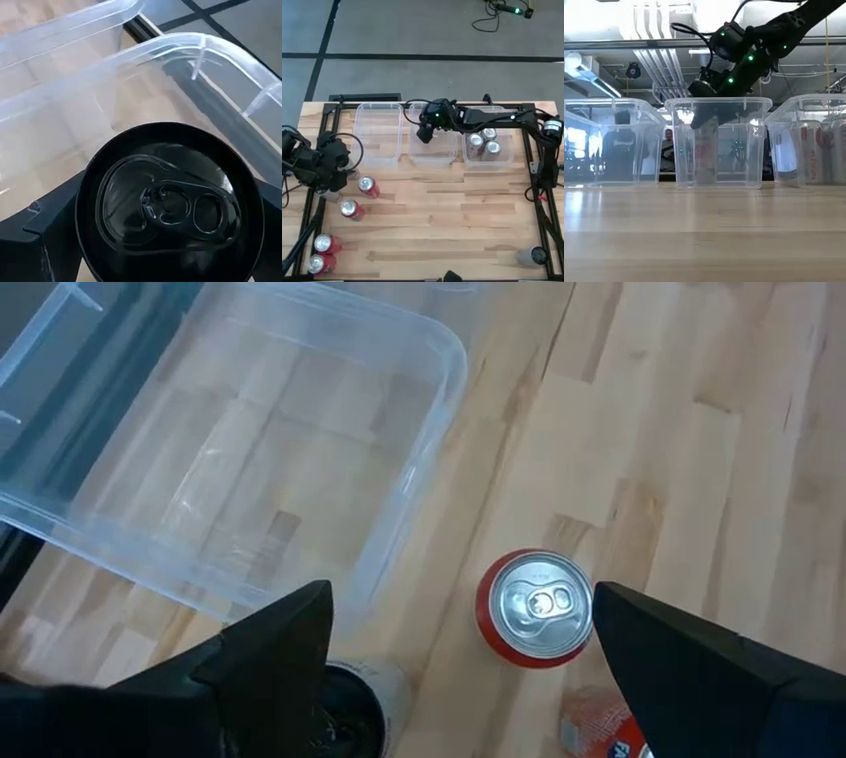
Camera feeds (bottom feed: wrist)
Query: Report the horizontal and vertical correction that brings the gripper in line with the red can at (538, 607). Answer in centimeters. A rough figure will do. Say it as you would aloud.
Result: Right: five centimetres, then down: six centimetres.
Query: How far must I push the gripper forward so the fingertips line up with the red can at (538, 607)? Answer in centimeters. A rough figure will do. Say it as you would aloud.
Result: Ten centimetres.
